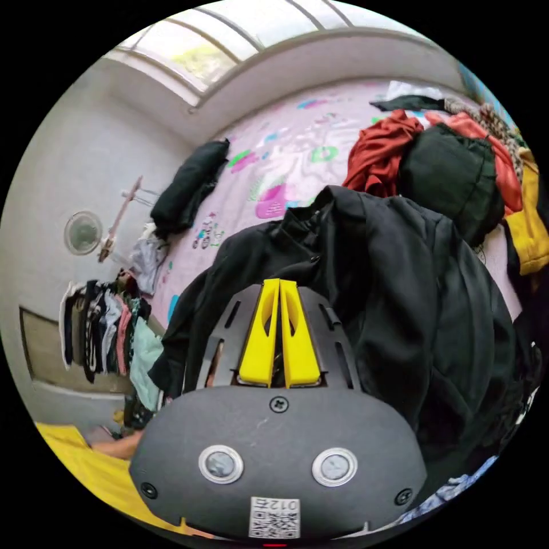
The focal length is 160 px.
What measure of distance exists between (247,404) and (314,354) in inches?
1.45

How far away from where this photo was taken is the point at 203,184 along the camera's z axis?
0.696 metres

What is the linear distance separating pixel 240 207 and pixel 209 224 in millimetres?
175

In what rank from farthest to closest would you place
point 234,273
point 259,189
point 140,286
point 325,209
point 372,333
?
1. point 140,286
2. point 259,189
3. point 234,273
4. point 325,209
5. point 372,333

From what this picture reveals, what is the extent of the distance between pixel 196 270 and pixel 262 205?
0.329 metres

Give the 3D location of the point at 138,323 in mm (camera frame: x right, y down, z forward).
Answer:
(-703, 220, 626)

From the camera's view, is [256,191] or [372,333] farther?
[256,191]

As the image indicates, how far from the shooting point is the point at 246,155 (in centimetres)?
65.0

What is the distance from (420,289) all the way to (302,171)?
0.454 m

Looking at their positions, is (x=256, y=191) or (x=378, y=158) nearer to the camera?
(x=378, y=158)

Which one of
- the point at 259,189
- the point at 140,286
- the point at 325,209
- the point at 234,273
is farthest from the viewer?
the point at 140,286

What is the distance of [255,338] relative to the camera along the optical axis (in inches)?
2.87

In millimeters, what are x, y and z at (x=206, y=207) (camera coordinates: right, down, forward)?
(-327, -342, 671)

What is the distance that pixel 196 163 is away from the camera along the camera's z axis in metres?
0.654

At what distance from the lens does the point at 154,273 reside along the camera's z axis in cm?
76.8

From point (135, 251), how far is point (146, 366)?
30.13 inches

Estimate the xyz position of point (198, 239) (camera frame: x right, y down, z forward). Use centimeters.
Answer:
(-32.1, -16.7, 61.1)

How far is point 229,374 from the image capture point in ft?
0.188

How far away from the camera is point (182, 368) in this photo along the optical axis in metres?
0.411

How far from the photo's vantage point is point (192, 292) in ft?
1.255

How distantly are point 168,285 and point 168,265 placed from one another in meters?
0.137

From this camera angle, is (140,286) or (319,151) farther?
(140,286)

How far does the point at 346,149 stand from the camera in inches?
14.08
